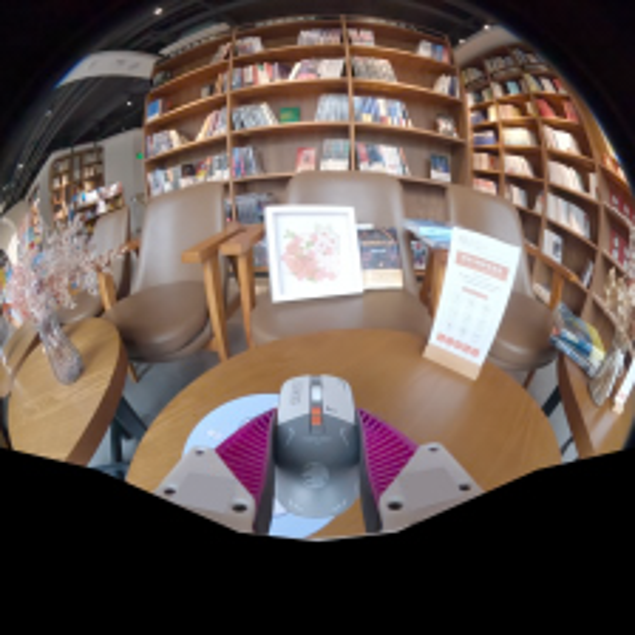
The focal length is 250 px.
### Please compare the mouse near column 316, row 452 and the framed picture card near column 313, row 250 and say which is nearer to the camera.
The mouse is closer.

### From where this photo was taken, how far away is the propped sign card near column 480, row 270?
The camera is 281 mm from the propped sign card near column 480, row 270.

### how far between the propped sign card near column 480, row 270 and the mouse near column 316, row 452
Roughly 307 mm.

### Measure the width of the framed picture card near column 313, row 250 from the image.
Close to 278 mm.

